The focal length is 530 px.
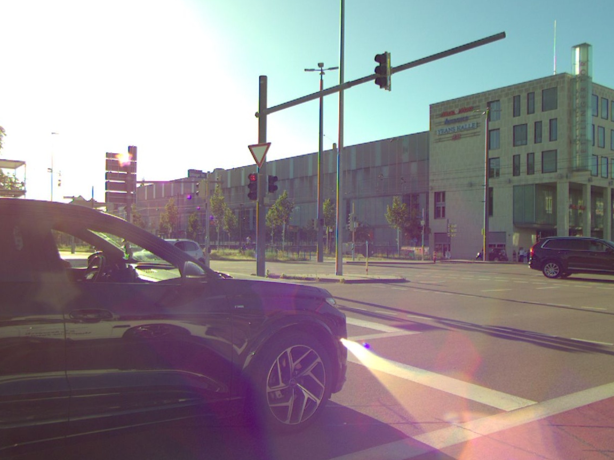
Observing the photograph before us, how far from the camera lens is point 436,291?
46.8 ft

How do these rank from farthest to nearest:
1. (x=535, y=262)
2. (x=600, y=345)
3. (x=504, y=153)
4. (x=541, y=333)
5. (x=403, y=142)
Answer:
(x=403, y=142) > (x=504, y=153) > (x=535, y=262) > (x=541, y=333) > (x=600, y=345)

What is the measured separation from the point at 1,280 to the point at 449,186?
246ft

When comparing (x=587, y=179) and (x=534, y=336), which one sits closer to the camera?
(x=534, y=336)

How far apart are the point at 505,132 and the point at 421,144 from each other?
39.6 feet

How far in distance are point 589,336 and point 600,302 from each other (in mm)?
5212

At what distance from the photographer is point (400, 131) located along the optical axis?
8066cm

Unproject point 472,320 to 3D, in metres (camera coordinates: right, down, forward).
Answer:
(2.84, 1.52, 9.65)

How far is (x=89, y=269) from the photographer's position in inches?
179

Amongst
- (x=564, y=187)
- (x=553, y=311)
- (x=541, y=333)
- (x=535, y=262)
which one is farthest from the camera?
(x=564, y=187)

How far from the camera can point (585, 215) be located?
68.2 m

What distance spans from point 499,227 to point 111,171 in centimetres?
5261

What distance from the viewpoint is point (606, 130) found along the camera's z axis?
71934 millimetres

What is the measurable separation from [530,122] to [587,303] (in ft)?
196

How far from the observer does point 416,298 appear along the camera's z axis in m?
12.7

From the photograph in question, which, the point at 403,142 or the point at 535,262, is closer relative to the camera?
the point at 535,262

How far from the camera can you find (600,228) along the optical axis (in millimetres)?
71209

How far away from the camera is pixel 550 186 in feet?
229

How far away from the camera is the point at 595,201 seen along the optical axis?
3041 inches

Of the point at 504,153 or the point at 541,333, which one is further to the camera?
the point at 504,153

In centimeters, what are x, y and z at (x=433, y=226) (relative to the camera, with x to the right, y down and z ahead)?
(1723, -51, 7619)

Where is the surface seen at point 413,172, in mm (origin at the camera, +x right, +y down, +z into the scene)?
(15100, -7944, 79064)

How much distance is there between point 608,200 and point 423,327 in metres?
81.7
